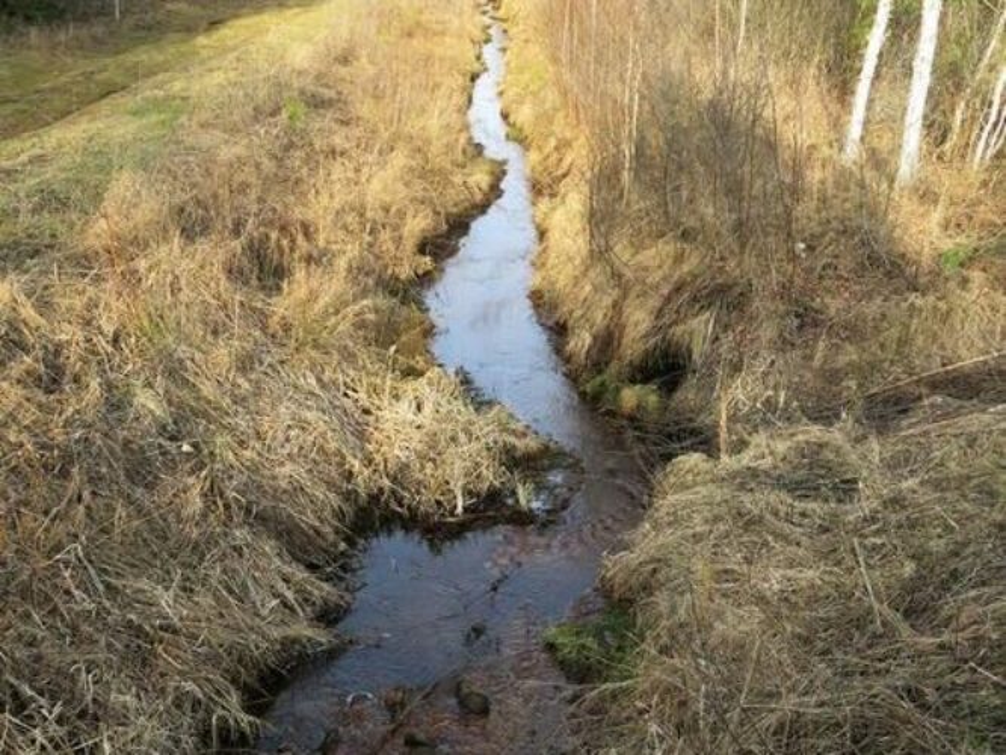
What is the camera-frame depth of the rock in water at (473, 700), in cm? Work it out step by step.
Edge pixels: (455, 690), (489, 713)
True size across the line of sight ≈ 23.5 cm
Apparent size = √((489 - 455)² + (713 - 690)²) = 41 px
Focal length ≈ 1040 px
Depth = focal length · true size / apparent size = 1040 · 23.5 / 41 = 596.1 cm
